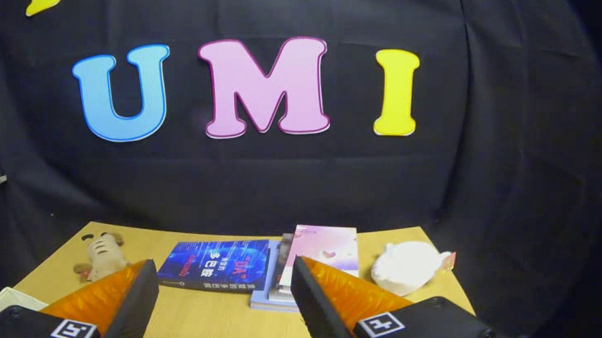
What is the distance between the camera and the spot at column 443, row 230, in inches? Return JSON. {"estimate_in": 38.0}
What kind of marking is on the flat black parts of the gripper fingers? Each one has a square black-and-white marker, like a simple printed code.
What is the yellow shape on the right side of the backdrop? A letter I
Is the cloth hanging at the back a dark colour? Yes, it's black.
